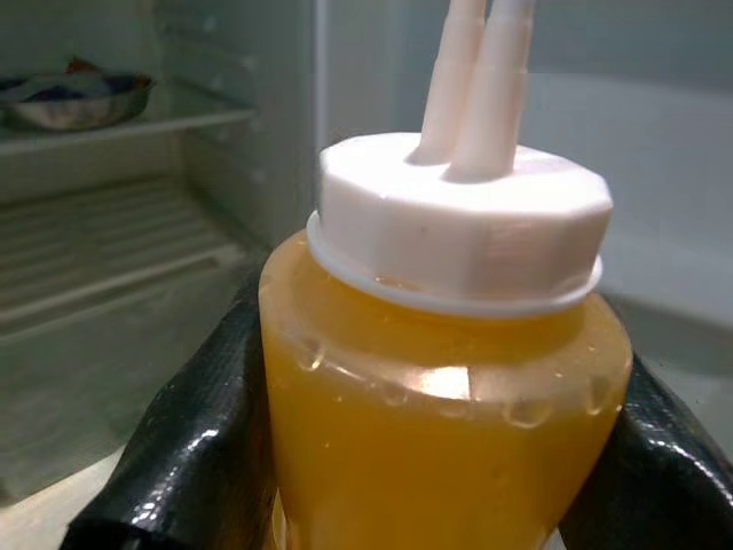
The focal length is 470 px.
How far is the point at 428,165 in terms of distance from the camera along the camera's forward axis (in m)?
0.062

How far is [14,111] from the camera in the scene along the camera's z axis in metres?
0.384

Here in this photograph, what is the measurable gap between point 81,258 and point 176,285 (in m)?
0.114

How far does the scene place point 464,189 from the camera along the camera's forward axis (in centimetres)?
5.6

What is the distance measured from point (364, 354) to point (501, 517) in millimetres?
28

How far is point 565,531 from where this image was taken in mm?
67

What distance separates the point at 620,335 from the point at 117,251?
583 mm

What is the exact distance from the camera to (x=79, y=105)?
405mm

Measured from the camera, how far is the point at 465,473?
0.179 ft

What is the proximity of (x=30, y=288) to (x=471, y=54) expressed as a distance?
560 mm

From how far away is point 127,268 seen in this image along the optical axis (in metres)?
0.523

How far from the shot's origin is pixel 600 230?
0.061 metres

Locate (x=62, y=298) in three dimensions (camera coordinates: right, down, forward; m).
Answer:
(-0.313, 0.028, 0.474)

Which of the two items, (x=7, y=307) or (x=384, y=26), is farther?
(x=7, y=307)

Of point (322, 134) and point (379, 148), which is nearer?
point (379, 148)

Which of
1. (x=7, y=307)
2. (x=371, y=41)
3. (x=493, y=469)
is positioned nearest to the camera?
(x=493, y=469)

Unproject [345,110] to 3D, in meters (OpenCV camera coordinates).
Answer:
(-0.015, -0.110, 0.317)

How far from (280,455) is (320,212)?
0.035m

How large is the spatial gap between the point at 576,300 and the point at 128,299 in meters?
0.525

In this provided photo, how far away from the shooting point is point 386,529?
0.060m

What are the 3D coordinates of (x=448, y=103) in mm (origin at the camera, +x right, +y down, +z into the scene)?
(11, -22, 61)

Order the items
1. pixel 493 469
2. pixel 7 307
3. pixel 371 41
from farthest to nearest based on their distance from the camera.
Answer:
pixel 7 307 > pixel 371 41 > pixel 493 469

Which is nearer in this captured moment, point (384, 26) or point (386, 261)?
point (386, 261)
